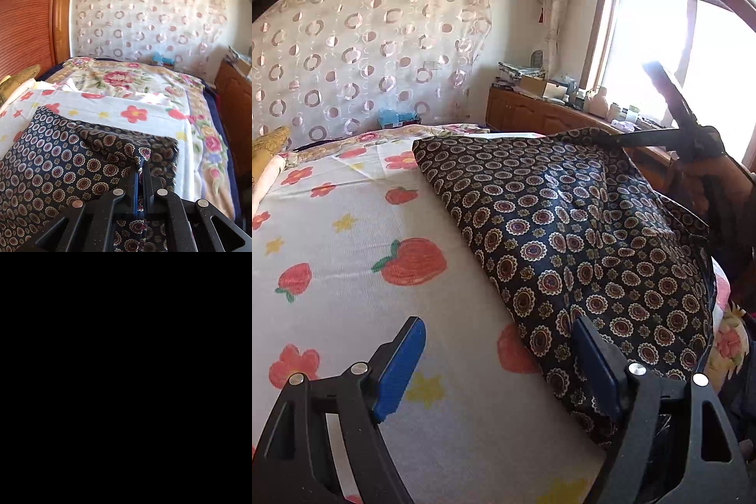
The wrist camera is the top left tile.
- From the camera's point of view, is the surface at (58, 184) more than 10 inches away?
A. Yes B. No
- B
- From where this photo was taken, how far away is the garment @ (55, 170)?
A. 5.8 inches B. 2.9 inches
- A
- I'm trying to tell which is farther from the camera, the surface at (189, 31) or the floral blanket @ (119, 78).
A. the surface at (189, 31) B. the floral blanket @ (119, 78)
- A
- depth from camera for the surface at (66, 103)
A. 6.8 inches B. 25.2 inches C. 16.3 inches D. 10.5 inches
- D
